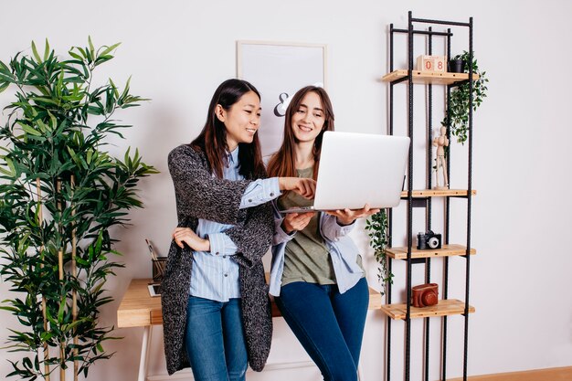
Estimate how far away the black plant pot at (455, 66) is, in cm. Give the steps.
Edges: (447, 65), (464, 65)
True size ≈ 8.3 cm
Size in the image = 464 - 447 = 17 px
Focal length ≈ 480 px
Distance = focal length · true size / size in the image = 480 · 8.3 / 17 = 234.4 cm
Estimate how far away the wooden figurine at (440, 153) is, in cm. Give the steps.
Edges: (441, 125), (441, 189)
True size ≈ 31.6 cm
Size in the image = 189 - 125 = 64 px
Distance = focal length · true size / size in the image = 480 · 31.6 / 64 = 237.0 cm
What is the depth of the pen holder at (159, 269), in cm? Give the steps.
Edges: (159, 256), (158, 282)
True size ≈ 11.1 cm
Size in the image = √((159 - 158)² + (282 - 256)²) = 26 px
Distance = focal length · true size / size in the image = 480 · 11.1 / 26 = 204.9 cm
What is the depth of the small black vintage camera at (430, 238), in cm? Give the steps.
Edges: (417, 240), (441, 240)
True size ≈ 12.3 cm
Size in the image = 441 - 417 = 24 px
Distance = focal length · true size / size in the image = 480 · 12.3 / 24 = 246.0 cm
